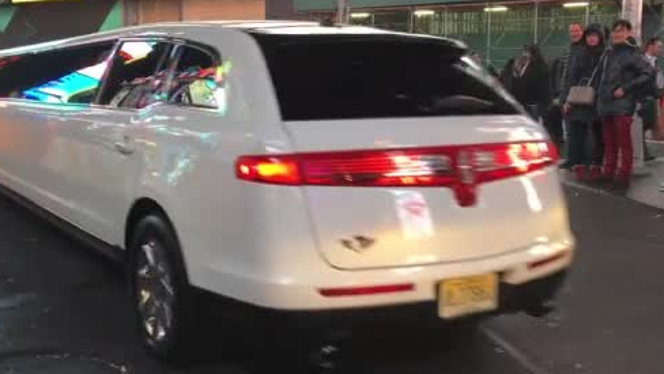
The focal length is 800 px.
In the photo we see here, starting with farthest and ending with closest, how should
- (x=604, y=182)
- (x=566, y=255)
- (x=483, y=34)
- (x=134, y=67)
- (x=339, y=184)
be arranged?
(x=483, y=34) > (x=604, y=182) > (x=134, y=67) > (x=566, y=255) > (x=339, y=184)

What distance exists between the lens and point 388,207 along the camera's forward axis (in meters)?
3.27

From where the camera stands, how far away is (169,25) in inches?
180

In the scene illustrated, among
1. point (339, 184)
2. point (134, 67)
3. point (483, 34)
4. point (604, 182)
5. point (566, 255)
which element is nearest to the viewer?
point (339, 184)

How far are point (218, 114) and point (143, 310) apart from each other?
3.86ft

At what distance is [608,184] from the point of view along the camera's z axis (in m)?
8.91

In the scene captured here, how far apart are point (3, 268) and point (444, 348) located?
328 centimetres

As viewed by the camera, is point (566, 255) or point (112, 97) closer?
point (566, 255)

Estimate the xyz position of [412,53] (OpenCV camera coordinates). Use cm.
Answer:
(39, -64, 387)

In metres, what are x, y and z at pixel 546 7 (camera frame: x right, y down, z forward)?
(6.68, -5.60, 25.02)

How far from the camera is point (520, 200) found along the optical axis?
3.64m

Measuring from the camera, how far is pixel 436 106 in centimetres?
365

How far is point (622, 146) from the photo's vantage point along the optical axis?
891 cm

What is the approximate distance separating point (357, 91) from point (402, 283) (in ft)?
2.85

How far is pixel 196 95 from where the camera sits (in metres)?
3.88

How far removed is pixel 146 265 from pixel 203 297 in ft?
2.08

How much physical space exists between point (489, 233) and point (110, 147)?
7.36ft

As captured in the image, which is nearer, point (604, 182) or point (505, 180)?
point (505, 180)

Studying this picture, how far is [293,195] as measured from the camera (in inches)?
126

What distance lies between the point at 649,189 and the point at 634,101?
3.15 feet

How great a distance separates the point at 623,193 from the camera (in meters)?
8.44

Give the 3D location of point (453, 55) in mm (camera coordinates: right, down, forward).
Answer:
(613, -665, 4042)

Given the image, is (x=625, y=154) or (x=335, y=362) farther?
(x=625, y=154)
